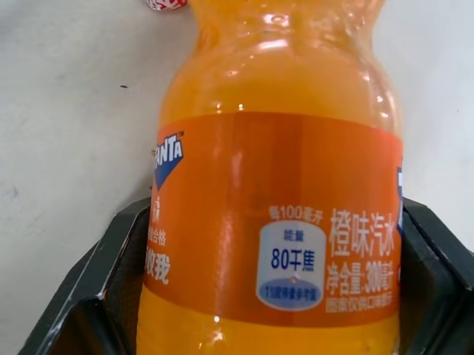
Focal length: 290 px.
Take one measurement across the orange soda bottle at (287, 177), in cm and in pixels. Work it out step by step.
Real size ≈ 5.6 cm
Opposite edges: (155, 175), (400, 179)
Apparent size = √((400 − 155)² + (179 − 175)²) = 245 px
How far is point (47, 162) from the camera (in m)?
0.089
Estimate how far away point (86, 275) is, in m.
0.061
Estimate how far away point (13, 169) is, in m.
0.087
